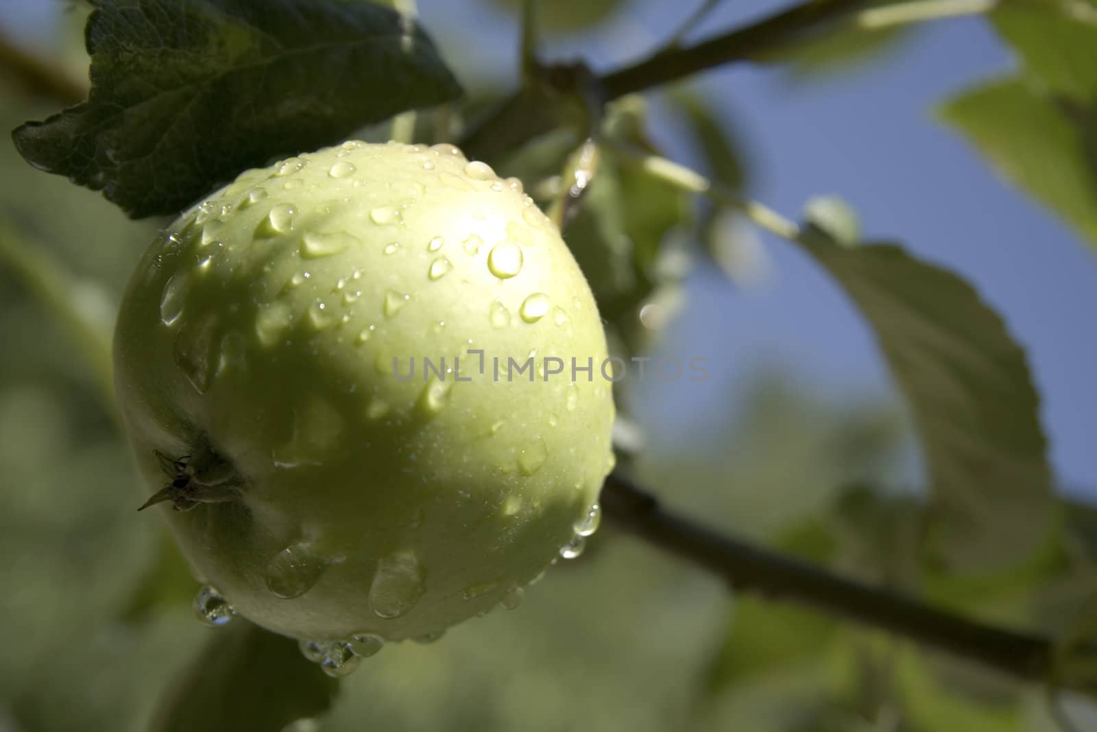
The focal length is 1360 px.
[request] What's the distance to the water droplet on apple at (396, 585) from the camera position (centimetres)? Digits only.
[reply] 17.1
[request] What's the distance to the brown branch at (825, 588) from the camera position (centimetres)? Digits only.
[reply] 27.6
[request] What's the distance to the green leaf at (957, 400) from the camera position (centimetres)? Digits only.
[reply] 27.1
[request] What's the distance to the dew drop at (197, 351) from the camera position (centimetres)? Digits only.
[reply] 16.8
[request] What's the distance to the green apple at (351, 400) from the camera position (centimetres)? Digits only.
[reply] 16.4
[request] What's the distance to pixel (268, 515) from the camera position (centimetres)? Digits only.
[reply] 17.2
